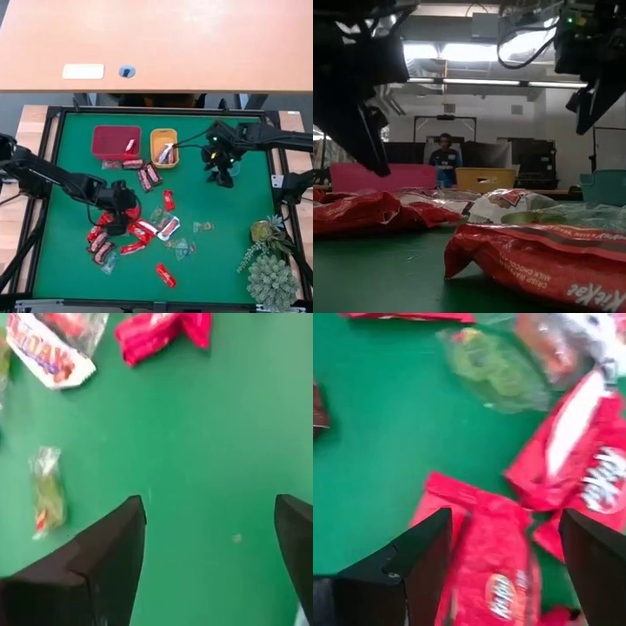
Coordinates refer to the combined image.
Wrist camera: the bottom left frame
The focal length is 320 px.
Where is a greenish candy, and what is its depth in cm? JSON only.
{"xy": [46, 491], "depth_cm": 25.6}
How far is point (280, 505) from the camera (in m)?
0.103
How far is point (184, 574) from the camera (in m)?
0.228
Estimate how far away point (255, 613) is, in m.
0.213
